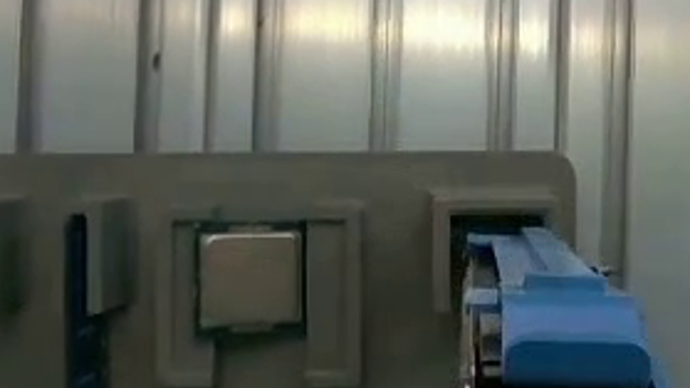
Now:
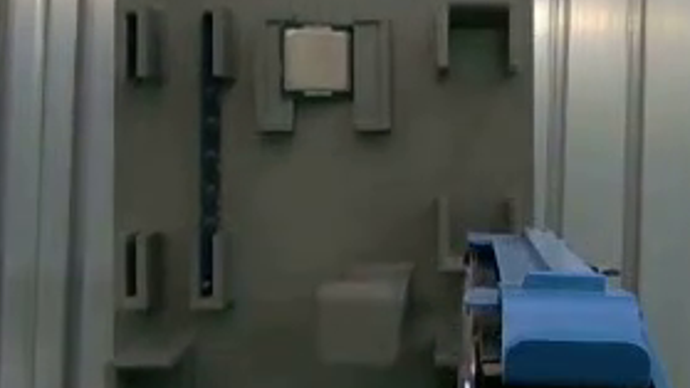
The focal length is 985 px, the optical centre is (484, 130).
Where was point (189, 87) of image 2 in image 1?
[53, 326]
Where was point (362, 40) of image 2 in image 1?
[318, 249]
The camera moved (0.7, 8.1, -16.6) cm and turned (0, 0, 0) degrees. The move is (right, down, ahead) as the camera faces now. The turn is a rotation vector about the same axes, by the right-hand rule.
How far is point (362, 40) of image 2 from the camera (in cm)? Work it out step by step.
Match in image 1: (318, 249)
Lens distortion: small
Corrected for the turn = (318, 249) rotated by (0, 0, 0) degrees = (318, 249)
Shift in y = 249 - 40 = 209 px
Pixels from centre = 249 - 130 = 119 px
Depth = (focal length * move down - pixels from centre * move ahead) / shift = (985 * 8.1 - 119 * (-16.6)) / 209 = (7978.5 - (-1975.4)) / 209 = 9953.9 / 209 = 47.6 cm
